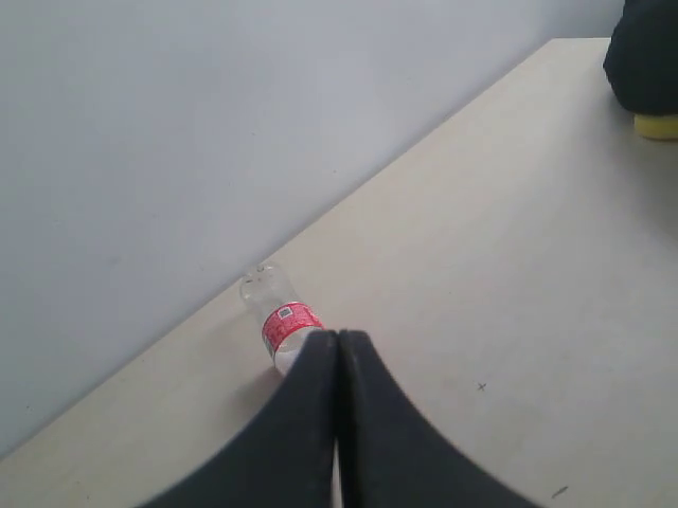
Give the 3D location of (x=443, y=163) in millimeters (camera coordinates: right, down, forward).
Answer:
(160, -101, 787)

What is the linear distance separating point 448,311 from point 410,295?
0.054 metres

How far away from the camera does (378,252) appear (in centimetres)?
67.1

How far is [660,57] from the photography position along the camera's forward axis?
22.38 inches

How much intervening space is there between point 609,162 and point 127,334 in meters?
0.640

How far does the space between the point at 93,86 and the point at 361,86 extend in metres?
0.366

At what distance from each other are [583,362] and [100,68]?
0.544 m

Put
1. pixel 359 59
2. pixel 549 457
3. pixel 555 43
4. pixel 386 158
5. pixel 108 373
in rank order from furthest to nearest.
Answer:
pixel 555 43 → pixel 386 158 → pixel 359 59 → pixel 108 373 → pixel 549 457

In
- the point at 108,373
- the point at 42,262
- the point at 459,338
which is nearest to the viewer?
the point at 459,338

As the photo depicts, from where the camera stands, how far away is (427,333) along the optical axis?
531mm

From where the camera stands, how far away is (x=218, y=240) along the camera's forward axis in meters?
0.706

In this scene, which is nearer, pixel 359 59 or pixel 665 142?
pixel 665 142

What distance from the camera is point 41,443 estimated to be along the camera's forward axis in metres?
0.625

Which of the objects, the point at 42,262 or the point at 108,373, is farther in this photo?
the point at 108,373

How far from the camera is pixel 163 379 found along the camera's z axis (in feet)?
2.074

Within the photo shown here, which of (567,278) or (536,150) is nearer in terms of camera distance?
(567,278)

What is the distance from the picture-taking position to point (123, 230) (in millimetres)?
621

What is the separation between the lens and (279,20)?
0.649 m

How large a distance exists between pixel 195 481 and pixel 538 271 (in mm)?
532

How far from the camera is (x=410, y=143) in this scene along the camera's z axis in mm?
870

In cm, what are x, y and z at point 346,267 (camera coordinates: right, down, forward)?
(1.3, 4.8, 67.2)

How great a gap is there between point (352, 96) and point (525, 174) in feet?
0.872

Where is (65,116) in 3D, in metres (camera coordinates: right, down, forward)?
(-0.281, -0.117, 0.545)
